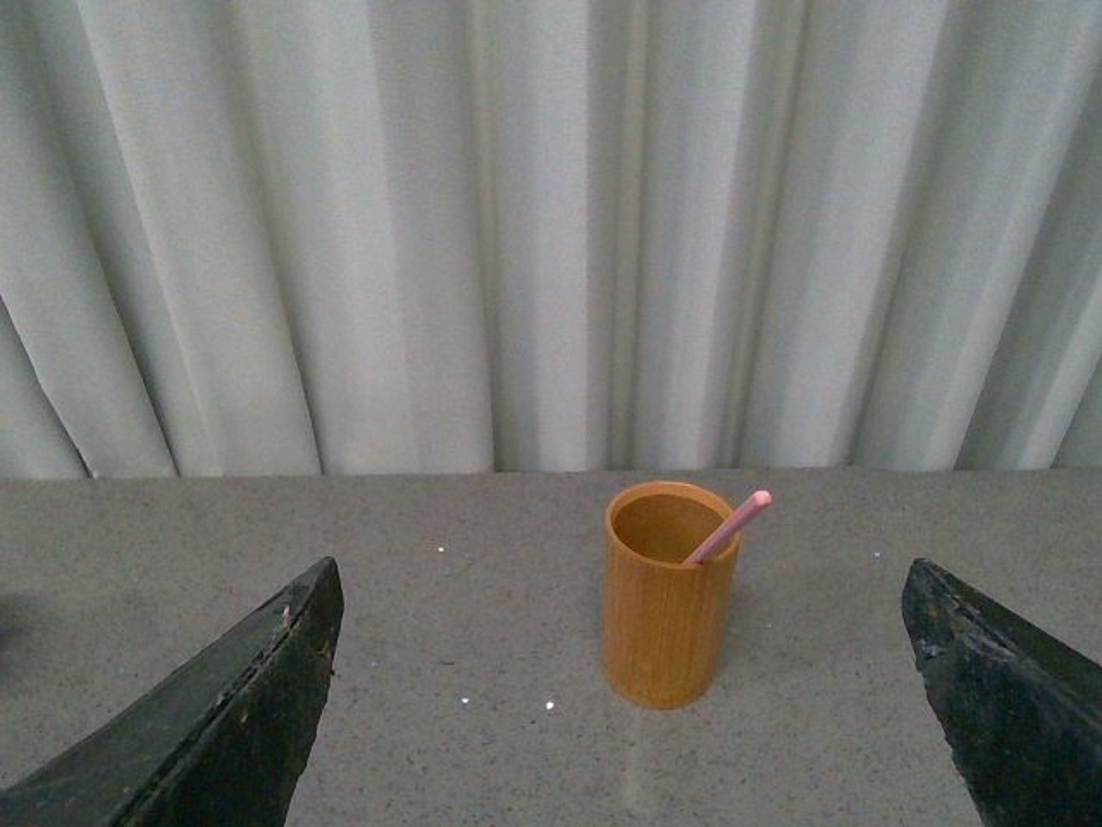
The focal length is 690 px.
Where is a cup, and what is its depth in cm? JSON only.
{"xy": [663, 603], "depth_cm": 39.7}
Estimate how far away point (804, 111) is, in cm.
56.2
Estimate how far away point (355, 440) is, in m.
0.675
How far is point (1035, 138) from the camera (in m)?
0.522
